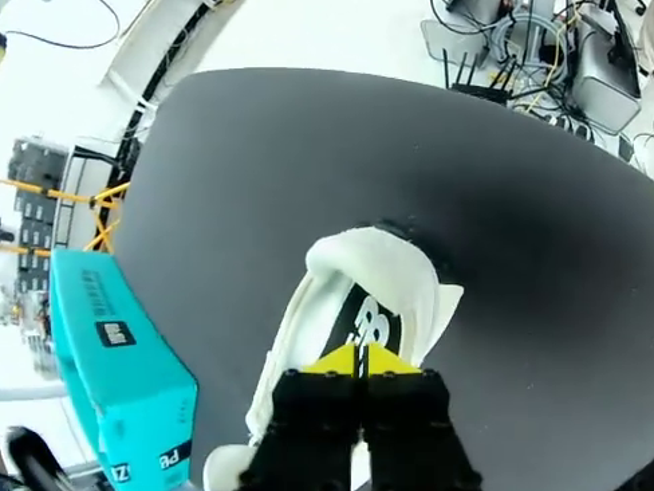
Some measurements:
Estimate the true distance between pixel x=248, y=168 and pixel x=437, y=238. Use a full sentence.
The vector from pixel x=248, y=168 to pixel x=437, y=238 has a length of 21.4 cm.
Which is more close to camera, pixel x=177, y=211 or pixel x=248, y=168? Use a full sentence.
Pixel x=177, y=211 and pixel x=248, y=168 differ in depth, and the closer of them is pixel x=248, y=168.
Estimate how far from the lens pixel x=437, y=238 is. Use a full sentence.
From the viewpoint of this photo, pixel x=437, y=238 is 20.3 cm away.
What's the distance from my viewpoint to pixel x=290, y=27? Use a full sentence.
The range from the camera to pixel x=290, y=27 is 139.9 cm.
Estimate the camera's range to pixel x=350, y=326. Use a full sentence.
Measured from the camera, pixel x=350, y=326 is 15.7 cm away.
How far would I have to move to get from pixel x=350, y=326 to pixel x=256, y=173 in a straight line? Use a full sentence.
The straight-line distance between pixel x=350, y=326 and pixel x=256, y=173 is 20.6 cm.
